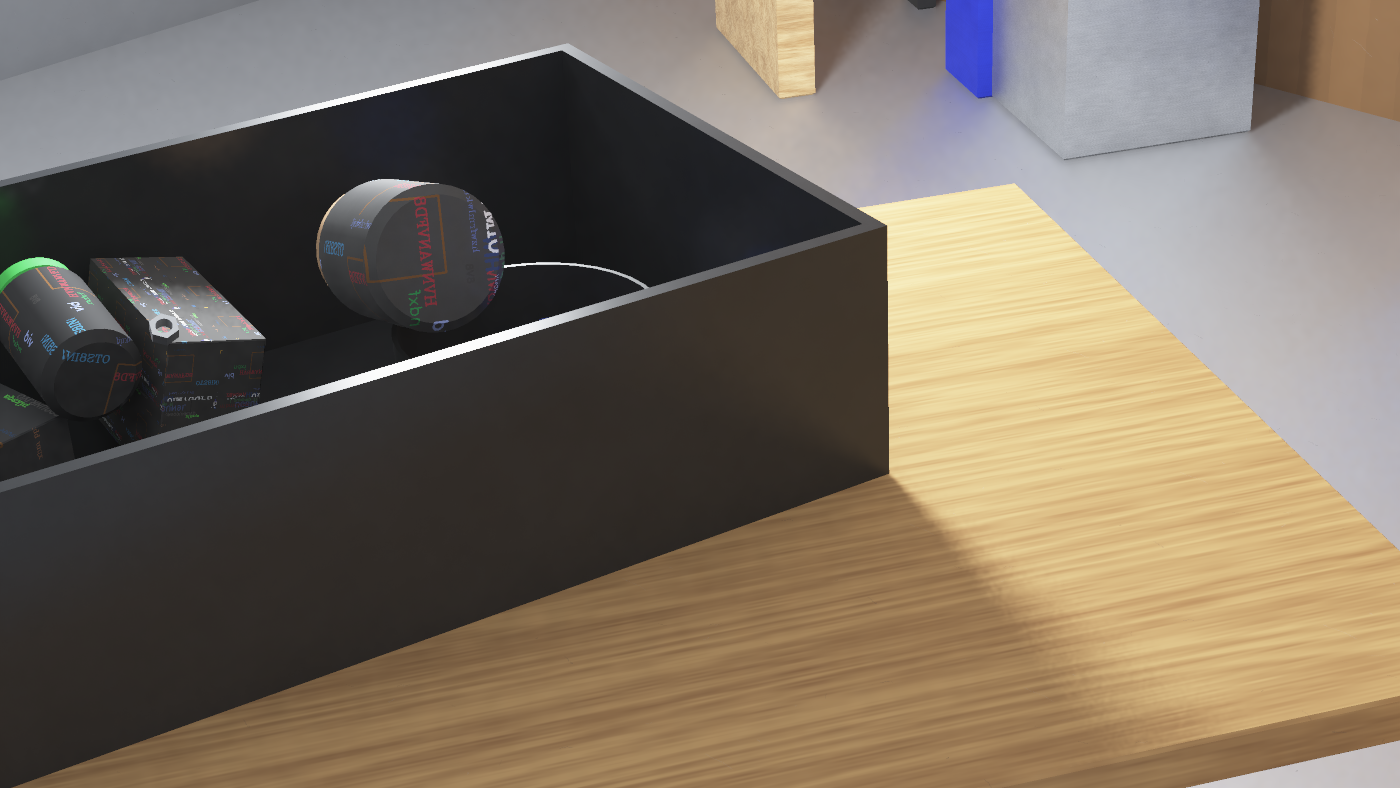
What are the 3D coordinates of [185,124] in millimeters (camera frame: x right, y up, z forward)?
(-840, 440, 3798)

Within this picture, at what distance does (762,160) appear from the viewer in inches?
58.00

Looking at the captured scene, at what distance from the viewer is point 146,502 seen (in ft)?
3.903

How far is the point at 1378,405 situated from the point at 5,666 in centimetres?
199.4

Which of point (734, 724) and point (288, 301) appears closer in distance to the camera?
point (734, 724)

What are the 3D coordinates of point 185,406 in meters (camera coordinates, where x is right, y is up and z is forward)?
(-0.317, -0.008, 1.434)

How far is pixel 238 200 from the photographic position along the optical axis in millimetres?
1583

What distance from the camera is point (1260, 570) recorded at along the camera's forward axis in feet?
4.400

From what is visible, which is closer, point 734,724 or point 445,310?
point 734,724

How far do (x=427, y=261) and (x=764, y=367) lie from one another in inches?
8.16

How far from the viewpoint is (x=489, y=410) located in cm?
127.9

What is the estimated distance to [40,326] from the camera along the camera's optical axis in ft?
4.595

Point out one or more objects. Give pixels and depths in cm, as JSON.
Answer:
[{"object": "jar", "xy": [66, 340], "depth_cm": 138.2}]

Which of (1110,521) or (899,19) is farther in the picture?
(899,19)

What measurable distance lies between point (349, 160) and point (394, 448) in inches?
16.34

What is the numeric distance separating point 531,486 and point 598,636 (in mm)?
93

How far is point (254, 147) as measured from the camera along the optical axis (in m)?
1.574

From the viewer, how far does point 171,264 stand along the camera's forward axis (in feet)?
5.062
